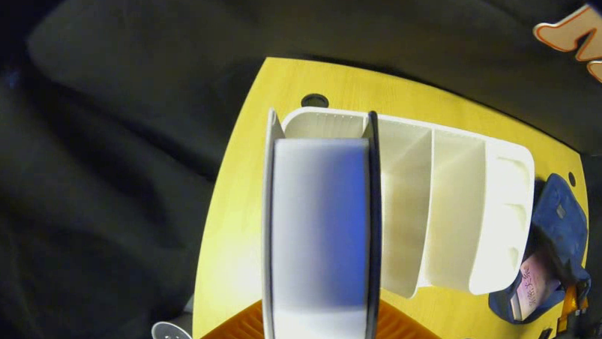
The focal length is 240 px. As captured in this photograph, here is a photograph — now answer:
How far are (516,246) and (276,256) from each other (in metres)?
0.366

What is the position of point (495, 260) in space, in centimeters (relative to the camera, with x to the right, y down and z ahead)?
(26.6, 13.4, 22.5)

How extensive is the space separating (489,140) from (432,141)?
92 mm

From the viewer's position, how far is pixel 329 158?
0.080 meters

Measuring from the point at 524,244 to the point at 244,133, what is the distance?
19.91 inches

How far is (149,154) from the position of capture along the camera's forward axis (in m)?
0.505

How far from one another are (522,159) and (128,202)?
0.780 metres

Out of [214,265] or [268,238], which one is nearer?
[268,238]

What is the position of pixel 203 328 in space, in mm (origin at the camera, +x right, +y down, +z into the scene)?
(-185, 308, 312)

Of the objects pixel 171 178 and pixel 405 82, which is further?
pixel 171 178

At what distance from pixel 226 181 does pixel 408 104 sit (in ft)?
1.285

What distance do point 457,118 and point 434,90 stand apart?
89 millimetres

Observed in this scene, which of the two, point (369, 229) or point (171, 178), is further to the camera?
point (171, 178)

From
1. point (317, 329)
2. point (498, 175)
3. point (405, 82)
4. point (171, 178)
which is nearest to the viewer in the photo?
point (317, 329)

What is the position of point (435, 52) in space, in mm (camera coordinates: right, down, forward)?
(211, -229, 308)

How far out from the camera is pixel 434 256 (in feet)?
1.097

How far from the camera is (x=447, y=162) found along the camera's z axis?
31.4 centimetres

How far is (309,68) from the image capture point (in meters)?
0.456

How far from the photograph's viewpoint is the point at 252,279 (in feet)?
1.145

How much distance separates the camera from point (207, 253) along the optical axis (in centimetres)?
36.0

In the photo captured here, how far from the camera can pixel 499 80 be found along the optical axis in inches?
11.93

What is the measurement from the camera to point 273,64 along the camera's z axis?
1.491 ft

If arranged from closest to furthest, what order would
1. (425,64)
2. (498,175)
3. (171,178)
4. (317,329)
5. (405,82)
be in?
(317,329) < (498,175) < (425,64) < (405,82) < (171,178)
